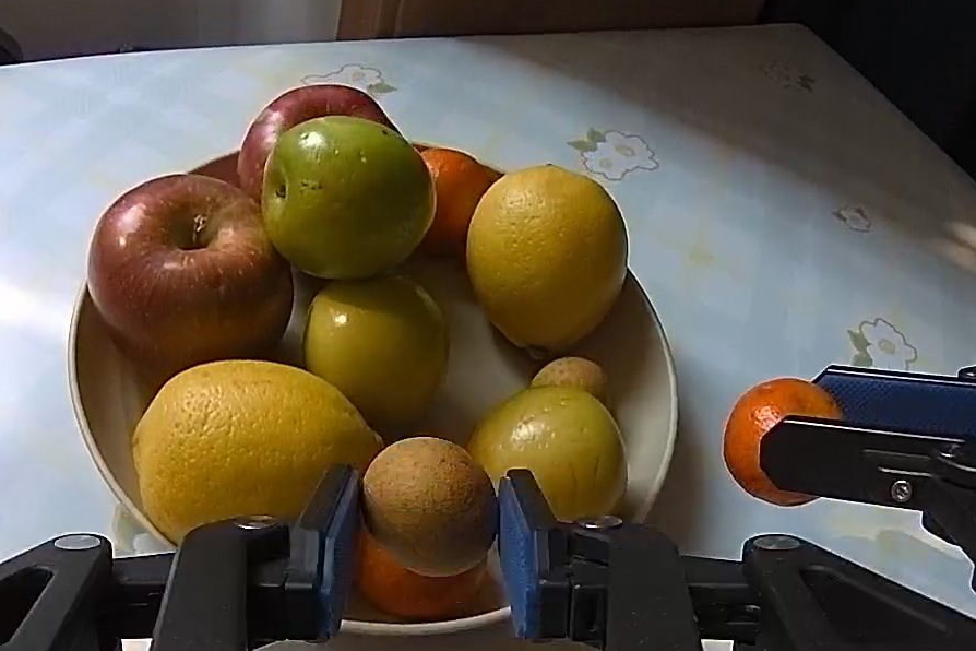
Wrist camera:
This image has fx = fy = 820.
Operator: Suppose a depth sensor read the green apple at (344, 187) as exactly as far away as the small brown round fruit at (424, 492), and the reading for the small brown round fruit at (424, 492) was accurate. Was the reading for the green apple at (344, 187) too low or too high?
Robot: Too low.
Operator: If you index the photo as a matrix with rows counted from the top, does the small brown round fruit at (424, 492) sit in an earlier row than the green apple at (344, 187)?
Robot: No.
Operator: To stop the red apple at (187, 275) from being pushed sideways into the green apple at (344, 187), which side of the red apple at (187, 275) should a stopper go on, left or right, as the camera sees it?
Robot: Right.
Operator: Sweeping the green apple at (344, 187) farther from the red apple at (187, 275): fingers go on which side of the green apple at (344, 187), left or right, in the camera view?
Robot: Left.
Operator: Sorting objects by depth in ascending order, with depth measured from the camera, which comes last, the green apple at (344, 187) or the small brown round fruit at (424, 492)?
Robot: The green apple.
